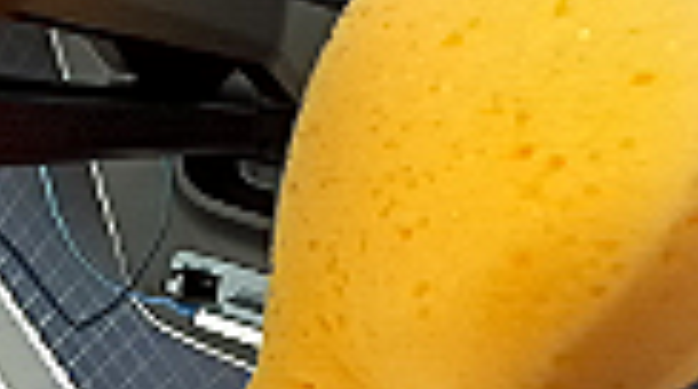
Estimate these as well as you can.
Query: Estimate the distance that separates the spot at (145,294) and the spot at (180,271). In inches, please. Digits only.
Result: 2
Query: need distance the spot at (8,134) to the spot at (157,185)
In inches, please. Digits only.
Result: 13
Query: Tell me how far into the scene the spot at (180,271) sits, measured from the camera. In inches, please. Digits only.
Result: 18
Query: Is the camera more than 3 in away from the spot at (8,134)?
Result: Yes
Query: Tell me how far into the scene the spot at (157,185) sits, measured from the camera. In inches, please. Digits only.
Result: 19
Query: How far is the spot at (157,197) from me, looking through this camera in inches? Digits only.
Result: 19
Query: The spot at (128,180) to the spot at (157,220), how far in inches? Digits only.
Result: 2
